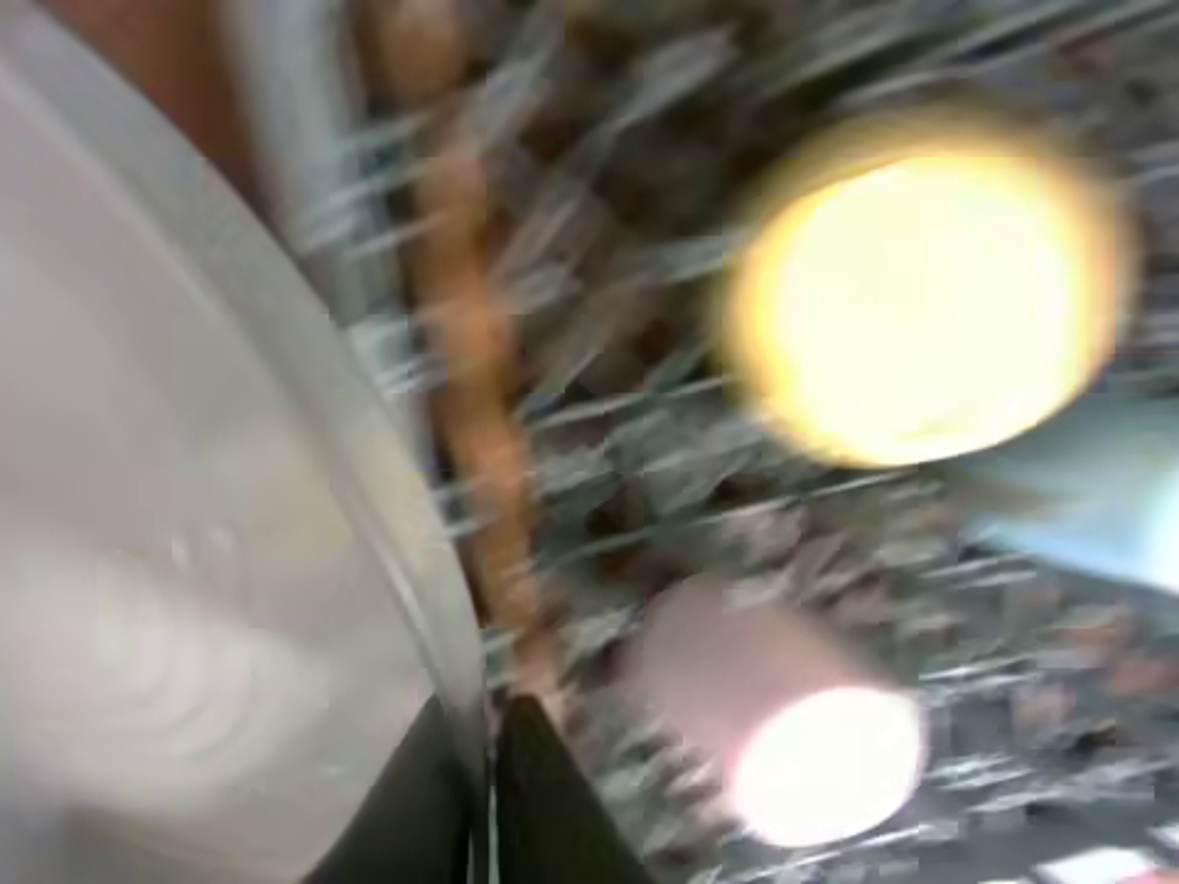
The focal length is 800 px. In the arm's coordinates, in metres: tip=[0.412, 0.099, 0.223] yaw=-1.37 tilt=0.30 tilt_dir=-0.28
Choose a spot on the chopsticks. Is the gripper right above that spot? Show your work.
Chopsticks: pixel (465, 421)
Spot straight below the gripper: (401, 439)
Gap right in the image ≈ 0.025 m
Gap up in the image ≈ 0.007 m
Image right, in the arm's axes = (cos(yaw), sin(yaw)) = (cos(-1.37), sin(-1.37)) = (0.199, -0.980)
Image up, in the arm's axes = (-sin(yaw), cos(yaw)) = (0.980, 0.199)
Move = gap right × image right + gap up × image up = 0.025 × (0.199, -0.980) + 0.007 × (0.980, 0.199) = (0.012, -0.023) m
Target = tip + move = (0.412, 0.099) + (0.012, -0.023) = (0.424, 0.076) m
Distance to move = √(0.012² + (-0.023)²) = 0.026 m
Lined up (within 0.02 m)? 0.026 ≥ 0.02, so no
